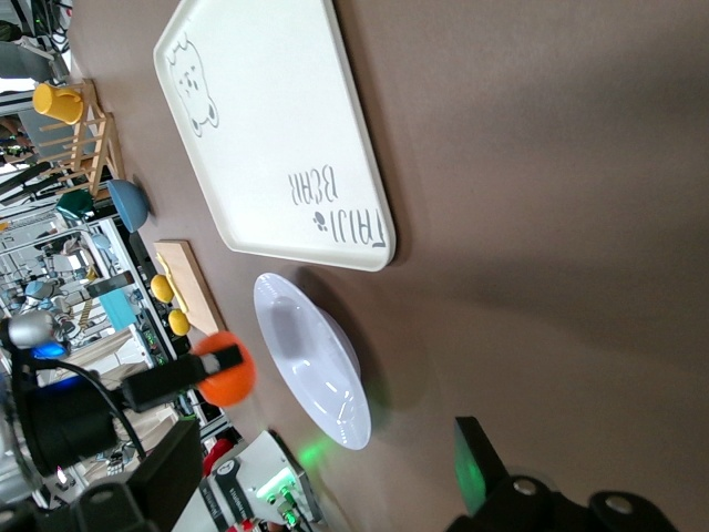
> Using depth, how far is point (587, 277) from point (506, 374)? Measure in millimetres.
It's about 99 mm.
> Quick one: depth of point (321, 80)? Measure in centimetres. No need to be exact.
It's about 30 cm away.
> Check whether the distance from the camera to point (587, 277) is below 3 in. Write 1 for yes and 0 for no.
0
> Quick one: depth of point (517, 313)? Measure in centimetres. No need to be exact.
It's about 25 cm away.
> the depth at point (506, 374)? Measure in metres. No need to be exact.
About 0.28 m from the camera.
